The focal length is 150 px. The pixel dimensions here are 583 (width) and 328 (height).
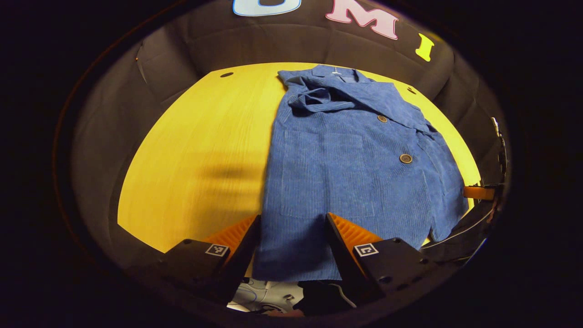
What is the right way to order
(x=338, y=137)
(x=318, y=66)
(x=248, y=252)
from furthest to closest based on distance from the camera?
(x=318, y=66) > (x=338, y=137) > (x=248, y=252)

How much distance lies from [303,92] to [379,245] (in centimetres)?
31.3

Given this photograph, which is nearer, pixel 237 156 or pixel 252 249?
pixel 252 249

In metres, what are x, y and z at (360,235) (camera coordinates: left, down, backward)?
(-0.055, 0.061, -0.095)

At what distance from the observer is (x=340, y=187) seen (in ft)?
0.566

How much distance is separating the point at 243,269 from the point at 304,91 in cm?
34.1

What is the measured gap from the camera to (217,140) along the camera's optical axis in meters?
0.225

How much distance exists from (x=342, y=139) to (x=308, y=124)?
6.3 cm

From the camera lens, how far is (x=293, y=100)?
24.6cm

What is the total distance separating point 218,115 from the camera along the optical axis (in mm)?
264

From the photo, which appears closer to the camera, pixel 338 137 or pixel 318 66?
pixel 338 137

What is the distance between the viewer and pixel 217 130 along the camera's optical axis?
23.9 cm

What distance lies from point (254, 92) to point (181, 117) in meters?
0.205

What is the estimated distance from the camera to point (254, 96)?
298mm

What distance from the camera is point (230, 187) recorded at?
0.180 meters

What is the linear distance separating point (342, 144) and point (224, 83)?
0.443 m

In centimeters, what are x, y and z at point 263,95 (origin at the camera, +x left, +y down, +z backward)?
(6.6, -19.4, -29.9)

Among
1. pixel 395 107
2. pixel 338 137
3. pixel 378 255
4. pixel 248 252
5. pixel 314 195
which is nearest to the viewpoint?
pixel 378 255

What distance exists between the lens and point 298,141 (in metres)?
0.211

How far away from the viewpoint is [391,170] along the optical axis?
0.180m

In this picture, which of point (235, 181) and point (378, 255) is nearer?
point (378, 255)

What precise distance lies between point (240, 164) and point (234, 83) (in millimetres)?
351

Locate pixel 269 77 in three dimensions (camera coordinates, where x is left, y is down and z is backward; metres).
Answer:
(0.068, -0.322, -0.369)
